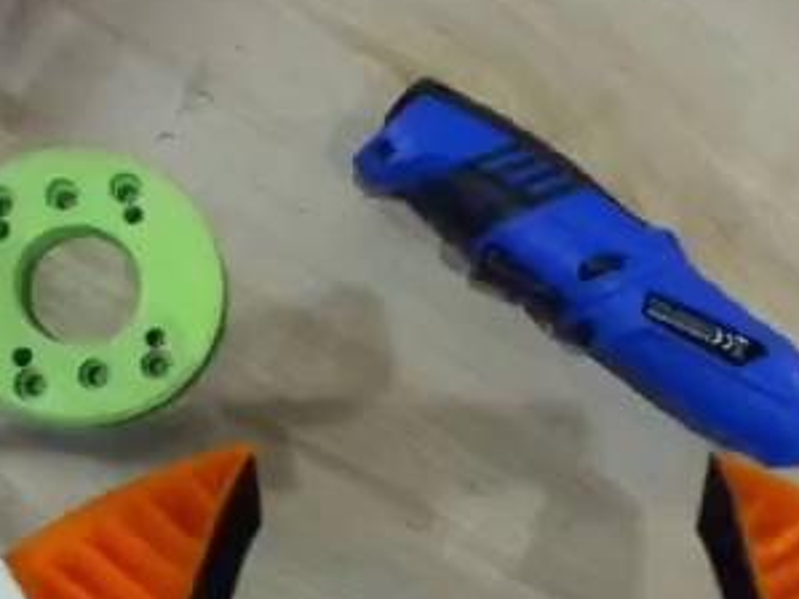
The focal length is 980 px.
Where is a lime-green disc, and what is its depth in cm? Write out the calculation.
Position in the image: (65, 193)
Opposite edges: (76, 148), (76, 423)
Size in the image = 423 − 148 = 275 px
Physical size ≈ 8.6 cm
Depth = focal length × physical size / size in the image = 980 × 8.6 / 275 = 30.6 cm
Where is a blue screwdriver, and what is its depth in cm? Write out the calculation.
Position in the image: (559, 247)
Opposite edges: (585, 349), (667, 234)
Size in the image = √((667 − 585)² + (349 − 234)²) = 141 px
Physical size ≈ 4.9 cm
Depth = focal length × physical size / size in the image = 980 × 4.9 / 141 = 34.1 cm
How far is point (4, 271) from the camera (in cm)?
30.1
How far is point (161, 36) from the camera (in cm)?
33.2
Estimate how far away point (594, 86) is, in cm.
37.5
